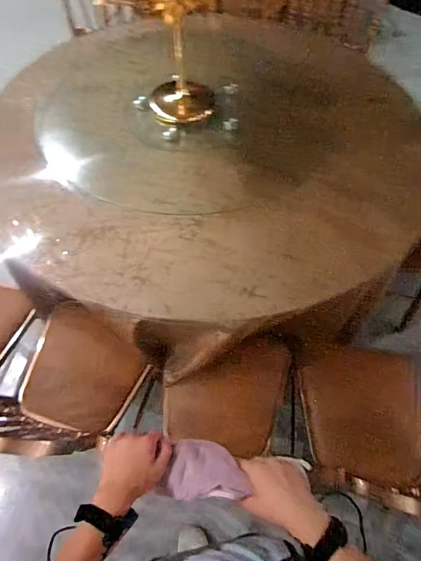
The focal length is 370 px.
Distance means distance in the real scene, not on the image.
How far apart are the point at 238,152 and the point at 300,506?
100.9cm

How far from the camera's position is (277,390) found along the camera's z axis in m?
1.124

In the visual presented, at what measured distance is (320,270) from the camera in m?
1.025

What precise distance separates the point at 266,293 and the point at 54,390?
702 mm

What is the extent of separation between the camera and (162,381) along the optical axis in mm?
1150

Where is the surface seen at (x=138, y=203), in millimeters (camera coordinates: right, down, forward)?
(-220, -237, 1145)

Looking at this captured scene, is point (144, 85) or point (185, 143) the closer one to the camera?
point (185, 143)

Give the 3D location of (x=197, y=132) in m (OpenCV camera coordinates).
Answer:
(-0.045, -0.513, 1.293)

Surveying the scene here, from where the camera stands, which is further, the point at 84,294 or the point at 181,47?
the point at 181,47

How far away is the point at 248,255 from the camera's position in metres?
0.994

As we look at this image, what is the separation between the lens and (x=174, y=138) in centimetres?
124.7

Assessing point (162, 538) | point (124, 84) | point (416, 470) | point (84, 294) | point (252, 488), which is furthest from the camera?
point (124, 84)

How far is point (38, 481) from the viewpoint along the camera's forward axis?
64.4 centimetres

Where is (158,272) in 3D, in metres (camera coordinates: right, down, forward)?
(-0.133, -0.020, 0.959)

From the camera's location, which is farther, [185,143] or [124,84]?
[124,84]

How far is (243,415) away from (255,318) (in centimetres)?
34.7

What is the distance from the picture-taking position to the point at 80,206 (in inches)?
44.65

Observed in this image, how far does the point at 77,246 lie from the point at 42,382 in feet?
1.422

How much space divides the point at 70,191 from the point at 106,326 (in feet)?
1.603

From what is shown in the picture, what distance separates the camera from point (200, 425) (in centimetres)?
111.2

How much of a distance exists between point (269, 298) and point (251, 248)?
0.472 feet

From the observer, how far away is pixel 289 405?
129.0 centimetres

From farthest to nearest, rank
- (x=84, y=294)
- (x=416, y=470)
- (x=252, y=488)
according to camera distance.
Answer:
(x=416, y=470)
(x=84, y=294)
(x=252, y=488)
